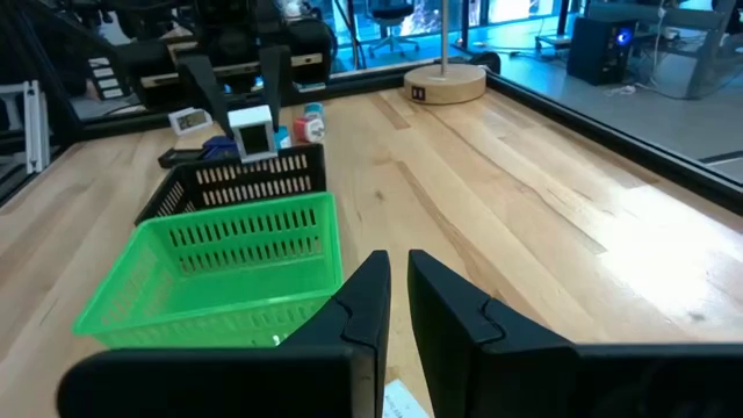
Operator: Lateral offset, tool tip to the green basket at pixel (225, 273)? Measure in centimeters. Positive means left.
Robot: 13.1
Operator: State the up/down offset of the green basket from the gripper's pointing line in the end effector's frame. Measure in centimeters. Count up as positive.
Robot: -10.7
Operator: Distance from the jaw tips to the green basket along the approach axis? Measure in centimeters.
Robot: 18.0
